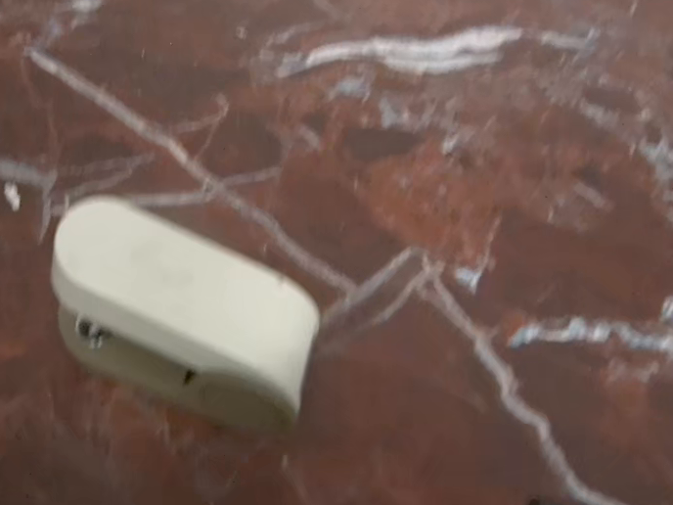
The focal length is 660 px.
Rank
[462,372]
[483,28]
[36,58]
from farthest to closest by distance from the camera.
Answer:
1. [483,28]
2. [36,58]
3. [462,372]

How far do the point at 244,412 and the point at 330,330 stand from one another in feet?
0.124

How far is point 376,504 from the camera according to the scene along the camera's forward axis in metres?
0.169

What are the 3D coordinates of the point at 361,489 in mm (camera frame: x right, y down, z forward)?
(4, 51, 169)

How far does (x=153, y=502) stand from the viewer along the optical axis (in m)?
0.156

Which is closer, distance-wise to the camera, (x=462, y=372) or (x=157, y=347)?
(x=157, y=347)

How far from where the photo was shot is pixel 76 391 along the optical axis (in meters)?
0.163

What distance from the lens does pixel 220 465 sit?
0.537 feet

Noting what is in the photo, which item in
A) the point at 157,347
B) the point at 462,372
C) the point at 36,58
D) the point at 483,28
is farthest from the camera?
the point at 483,28

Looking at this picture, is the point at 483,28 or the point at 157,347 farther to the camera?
the point at 483,28

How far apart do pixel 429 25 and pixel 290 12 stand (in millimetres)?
55

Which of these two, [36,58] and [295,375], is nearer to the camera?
[295,375]

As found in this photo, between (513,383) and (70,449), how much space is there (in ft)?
0.377

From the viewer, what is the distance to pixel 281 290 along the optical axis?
0.155m

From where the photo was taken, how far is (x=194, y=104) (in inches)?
8.70

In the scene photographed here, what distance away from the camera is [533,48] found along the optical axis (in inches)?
10.57

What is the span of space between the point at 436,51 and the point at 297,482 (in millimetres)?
160

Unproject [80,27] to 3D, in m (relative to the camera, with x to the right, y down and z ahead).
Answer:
(-0.097, -0.079, 0.229)

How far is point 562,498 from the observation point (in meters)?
0.180

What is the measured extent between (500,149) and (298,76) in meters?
0.072

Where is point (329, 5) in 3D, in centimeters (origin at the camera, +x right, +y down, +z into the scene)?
(-0.4, -9.3, 26.2)

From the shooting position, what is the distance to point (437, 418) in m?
0.183

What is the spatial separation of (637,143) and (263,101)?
0.128 m
